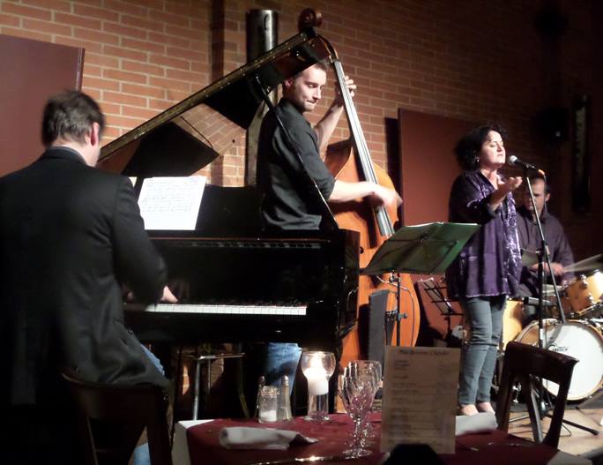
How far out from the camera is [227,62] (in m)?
4.79

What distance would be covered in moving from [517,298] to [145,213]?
306cm

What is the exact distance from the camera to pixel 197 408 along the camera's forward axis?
389cm

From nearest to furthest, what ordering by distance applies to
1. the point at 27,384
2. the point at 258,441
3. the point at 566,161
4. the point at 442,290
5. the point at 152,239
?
the point at 258,441 < the point at 27,384 < the point at 152,239 < the point at 442,290 < the point at 566,161

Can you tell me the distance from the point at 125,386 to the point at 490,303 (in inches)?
115

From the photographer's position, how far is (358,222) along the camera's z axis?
12.3 ft

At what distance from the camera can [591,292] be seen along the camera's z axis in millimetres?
4840

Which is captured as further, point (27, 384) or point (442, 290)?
point (442, 290)

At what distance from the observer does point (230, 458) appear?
57.8 inches

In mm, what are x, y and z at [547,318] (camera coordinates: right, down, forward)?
(1681, 592, 4887)

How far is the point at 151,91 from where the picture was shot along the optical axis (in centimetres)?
455

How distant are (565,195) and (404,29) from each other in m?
2.70

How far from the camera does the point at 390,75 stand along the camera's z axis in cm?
593

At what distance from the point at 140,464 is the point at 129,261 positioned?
840 mm

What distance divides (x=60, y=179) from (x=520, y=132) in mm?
5867

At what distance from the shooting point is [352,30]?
5.64 m

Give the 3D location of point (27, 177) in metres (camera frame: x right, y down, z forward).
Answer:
(-0.80, -0.16, 2.08)

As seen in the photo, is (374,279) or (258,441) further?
(374,279)

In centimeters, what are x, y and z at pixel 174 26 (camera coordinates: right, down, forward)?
(-84, -135, 468)

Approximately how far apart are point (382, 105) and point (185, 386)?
2769 mm

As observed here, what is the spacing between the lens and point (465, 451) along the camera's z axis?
1523 millimetres

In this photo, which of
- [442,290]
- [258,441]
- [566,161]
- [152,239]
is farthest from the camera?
[566,161]

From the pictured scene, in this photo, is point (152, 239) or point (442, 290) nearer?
point (152, 239)
